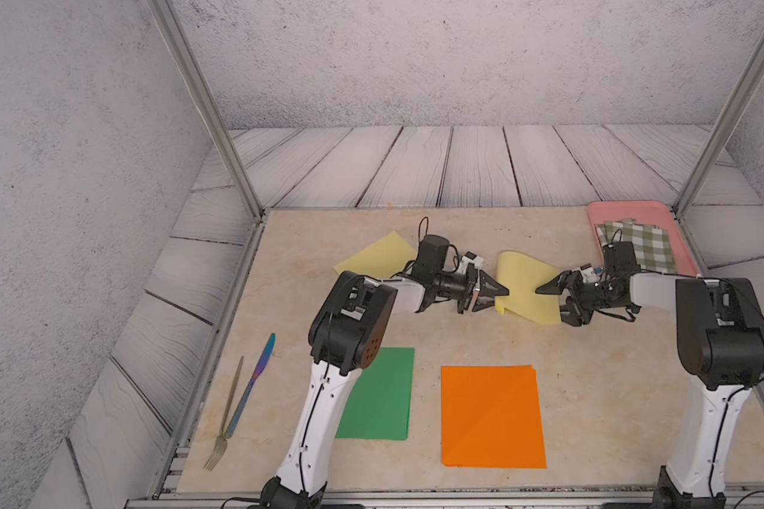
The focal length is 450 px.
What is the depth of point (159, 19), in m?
0.856
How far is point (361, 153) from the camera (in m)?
1.139
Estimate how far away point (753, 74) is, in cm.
95.1
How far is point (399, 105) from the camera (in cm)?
103.9
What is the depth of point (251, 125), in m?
1.074
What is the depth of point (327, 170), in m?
1.178
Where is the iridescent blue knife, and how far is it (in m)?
(264, 360), 0.949 m
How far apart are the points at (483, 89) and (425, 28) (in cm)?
18.4
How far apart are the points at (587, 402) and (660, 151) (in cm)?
65.7
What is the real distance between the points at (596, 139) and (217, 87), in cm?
89.1
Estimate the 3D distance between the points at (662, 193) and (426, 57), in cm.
74.7
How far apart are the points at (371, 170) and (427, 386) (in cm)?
57.2
